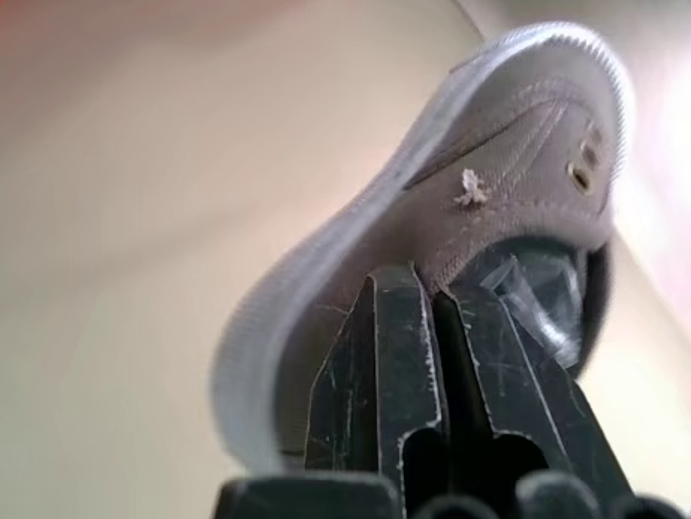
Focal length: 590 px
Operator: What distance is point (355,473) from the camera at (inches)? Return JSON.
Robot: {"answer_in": 2.4}
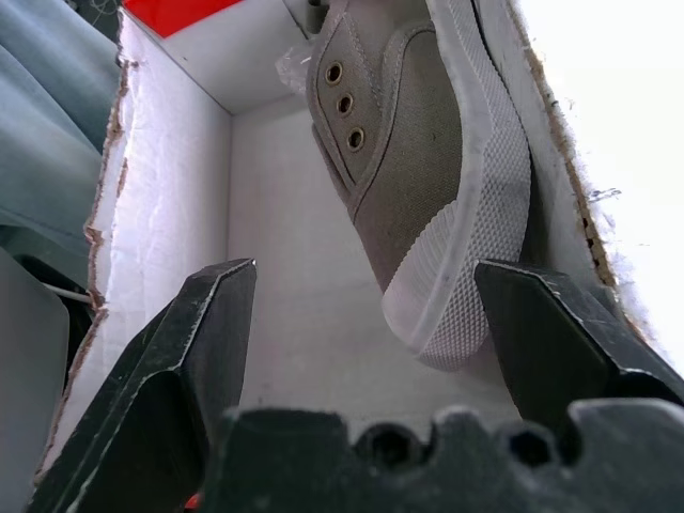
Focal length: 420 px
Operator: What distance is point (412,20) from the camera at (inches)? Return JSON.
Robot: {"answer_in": 4.9}
